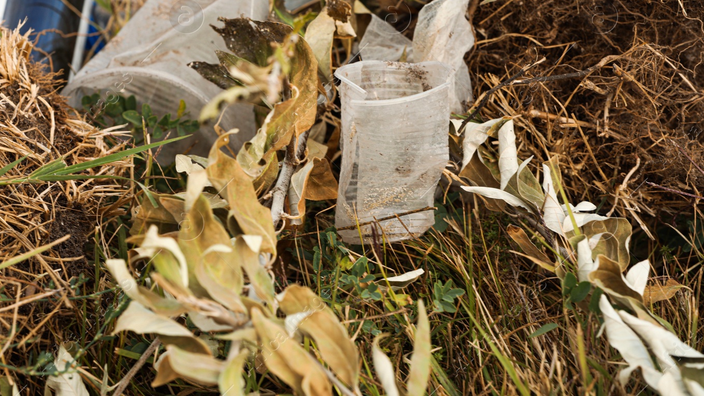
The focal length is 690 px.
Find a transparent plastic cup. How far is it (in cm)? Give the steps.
Pixel: (390, 147)
Opposite edges: (379, 240), (402, 63)
Size in the image = √((402 - 379)² + (240 - 63)²) = 178 px
Real size ≈ 8.3 cm
Depth = focal length × real size / size in the image = 690 × 8.3 / 178 = 32.2 cm
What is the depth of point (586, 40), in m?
0.358
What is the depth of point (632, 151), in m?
0.342
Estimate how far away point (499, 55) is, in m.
0.370
